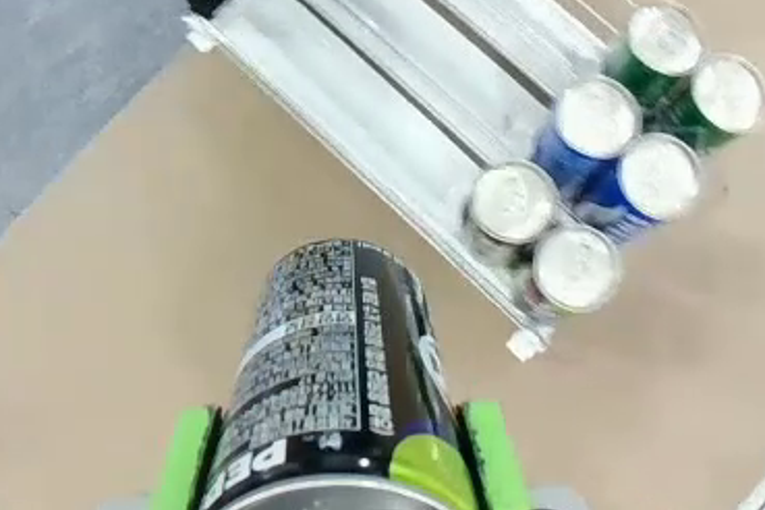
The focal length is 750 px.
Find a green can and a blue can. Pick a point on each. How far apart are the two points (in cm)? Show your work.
Green can: pixel (660, 48), depth ≈ 43.2 cm
Blue can: pixel (591, 129), depth ≈ 42.6 cm
Gap in the image plane ≈ 7.3 cm
Depth gap = 43.2 - 42.6 = 0.6 cm
Straight-line distance = sqrt(gap in the image plane^2 + depth gap^2) = sqrt(7.3^2 + 0.6^2) = 7.3 cm
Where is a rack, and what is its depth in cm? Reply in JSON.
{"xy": [411, 32], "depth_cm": 59.4}
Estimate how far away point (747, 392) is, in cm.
51.7
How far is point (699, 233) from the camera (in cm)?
54.4
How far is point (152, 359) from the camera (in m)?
0.57
